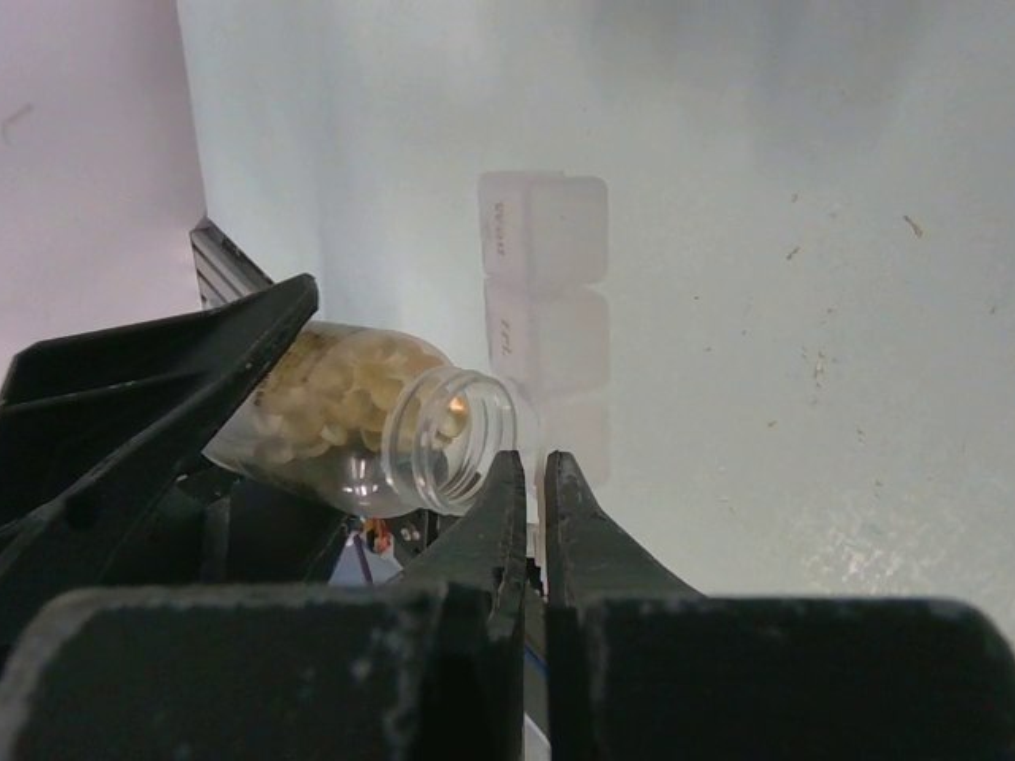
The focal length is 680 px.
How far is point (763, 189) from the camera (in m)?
0.217
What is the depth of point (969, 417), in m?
0.194
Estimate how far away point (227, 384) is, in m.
0.169
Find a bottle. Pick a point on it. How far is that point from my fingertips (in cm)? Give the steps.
Where the fingertips would meet: pixel (540, 462), depth ≈ 14.9 cm
Bottle: pixel (371, 428), depth ≈ 16.8 cm
Forward = object depth − fingertip depth = 16.8 − 14.9 = 1.9 cm
Right of the fingertips ≈ -4.2 cm
Down from the fingertips ≈ -0.6 cm
Total distance = √(forward² + right² + down²) = √(1.9² + (-4.2)² + (-0.6)²) = 4.6 cm
